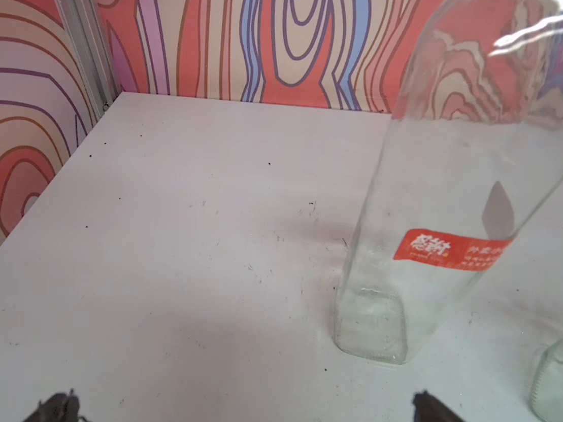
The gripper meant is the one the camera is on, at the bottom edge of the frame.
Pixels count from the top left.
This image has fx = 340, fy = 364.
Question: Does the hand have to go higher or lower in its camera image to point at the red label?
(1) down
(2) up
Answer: (2)

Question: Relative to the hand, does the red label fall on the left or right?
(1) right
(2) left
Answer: (1)

